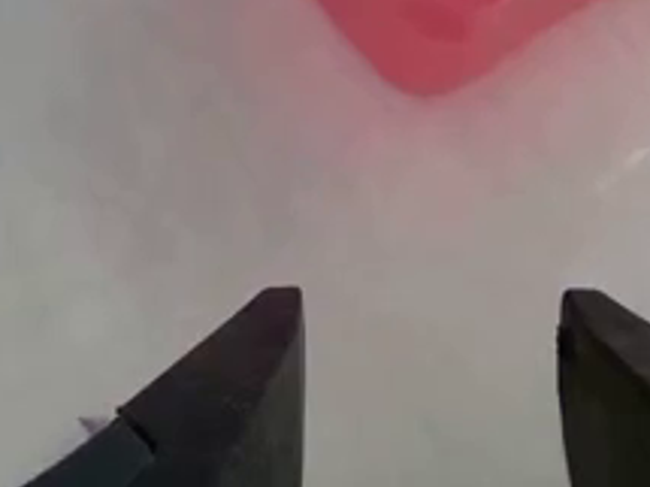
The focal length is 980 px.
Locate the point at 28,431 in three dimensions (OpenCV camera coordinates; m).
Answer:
(-0.074, 0.047, 0.254)

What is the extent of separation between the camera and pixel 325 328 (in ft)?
0.872

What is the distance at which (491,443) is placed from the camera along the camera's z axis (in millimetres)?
259

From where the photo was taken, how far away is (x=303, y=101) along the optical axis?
28.7cm

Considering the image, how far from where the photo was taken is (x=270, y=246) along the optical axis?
0.895ft

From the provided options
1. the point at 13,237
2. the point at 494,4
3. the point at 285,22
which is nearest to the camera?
the point at 494,4

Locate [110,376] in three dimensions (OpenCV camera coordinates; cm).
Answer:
(-5.5, 3.4, 25.9)

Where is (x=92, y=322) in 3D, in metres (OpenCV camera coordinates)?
(-0.061, 0.020, 0.264)

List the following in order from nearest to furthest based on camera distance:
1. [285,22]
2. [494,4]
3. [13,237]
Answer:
[494,4] < [13,237] < [285,22]

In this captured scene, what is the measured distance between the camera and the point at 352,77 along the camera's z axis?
0.951 feet

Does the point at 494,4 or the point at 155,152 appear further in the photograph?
the point at 155,152

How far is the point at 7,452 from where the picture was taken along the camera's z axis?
0.253 meters

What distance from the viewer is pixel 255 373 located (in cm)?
8.4

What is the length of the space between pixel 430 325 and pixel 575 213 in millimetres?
54

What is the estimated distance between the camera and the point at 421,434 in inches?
10.17

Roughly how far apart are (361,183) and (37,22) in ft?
0.353

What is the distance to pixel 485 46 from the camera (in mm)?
258

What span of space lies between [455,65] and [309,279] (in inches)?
2.78

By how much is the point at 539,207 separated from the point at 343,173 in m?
0.057

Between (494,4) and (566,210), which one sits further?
(566,210)
